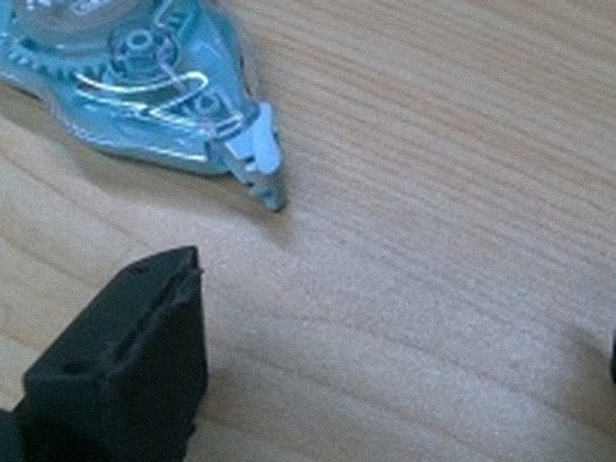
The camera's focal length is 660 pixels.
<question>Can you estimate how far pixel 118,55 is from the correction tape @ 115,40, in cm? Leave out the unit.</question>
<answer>0.4</answer>
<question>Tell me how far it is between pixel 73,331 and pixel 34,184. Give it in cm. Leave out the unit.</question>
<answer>7.0</answer>
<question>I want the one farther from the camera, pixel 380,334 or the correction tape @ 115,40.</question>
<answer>correction tape @ 115,40</answer>
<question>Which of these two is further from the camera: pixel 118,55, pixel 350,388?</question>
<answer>pixel 118,55</answer>
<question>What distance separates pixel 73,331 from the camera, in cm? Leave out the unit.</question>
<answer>6.9</answer>
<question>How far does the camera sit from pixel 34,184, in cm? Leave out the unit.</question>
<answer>13.0</answer>
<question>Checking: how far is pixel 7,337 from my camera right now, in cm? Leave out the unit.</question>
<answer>11.3</answer>
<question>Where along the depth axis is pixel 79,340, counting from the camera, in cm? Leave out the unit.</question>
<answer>6.7</answer>
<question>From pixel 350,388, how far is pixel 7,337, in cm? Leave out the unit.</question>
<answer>5.8</answer>
